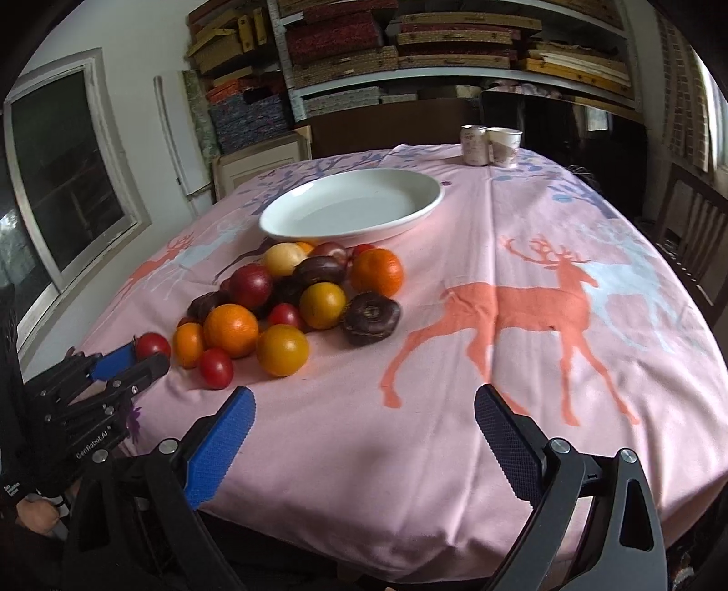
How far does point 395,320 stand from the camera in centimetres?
20.3

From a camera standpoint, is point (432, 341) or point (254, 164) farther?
point (254, 164)

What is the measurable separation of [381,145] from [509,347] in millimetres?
1335

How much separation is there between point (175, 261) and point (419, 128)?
1.207 m

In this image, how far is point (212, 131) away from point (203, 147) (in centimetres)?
14.4

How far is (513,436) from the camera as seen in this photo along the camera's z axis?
7.6 centimetres

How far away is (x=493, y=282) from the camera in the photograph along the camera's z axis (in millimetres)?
229

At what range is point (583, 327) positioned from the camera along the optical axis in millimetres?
170

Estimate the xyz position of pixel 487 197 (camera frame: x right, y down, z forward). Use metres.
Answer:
(0.187, -0.175, 0.379)

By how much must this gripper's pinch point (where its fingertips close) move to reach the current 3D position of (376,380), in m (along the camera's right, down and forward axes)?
(0.005, 0.008, 0.045)

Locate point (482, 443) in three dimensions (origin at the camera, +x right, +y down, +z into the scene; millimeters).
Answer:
(61, 69, 125)

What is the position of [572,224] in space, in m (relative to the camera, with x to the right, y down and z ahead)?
(0.270, -0.112, 0.282)

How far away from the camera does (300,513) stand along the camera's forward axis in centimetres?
11.1

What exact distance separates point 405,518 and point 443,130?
4.630 feet

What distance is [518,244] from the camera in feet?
0.884

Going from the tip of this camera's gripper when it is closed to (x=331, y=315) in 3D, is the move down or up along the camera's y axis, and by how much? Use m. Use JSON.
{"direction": "up", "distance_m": 0.033}

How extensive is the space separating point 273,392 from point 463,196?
37.9cm

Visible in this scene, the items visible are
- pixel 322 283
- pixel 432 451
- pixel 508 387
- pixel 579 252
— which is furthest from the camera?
pixel 579 252

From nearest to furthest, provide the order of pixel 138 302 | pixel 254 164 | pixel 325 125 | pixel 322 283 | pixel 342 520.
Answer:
pixel 342 520, pixel 322 283, pixel 138 302, pixel 325 125, pixel 254 164

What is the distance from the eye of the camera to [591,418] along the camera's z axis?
0.116 m

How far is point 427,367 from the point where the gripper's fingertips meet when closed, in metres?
0.059

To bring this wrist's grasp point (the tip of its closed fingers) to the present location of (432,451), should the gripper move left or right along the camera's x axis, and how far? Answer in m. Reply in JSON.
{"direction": "right", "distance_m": 0.032}

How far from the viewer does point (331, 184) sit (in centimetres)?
45.3

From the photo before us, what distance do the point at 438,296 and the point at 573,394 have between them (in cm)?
13.3

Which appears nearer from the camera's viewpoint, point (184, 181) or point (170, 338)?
point (170, 338)

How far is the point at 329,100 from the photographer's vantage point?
1140 millimetres

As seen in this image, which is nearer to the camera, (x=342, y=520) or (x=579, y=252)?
(x=342, y=520)
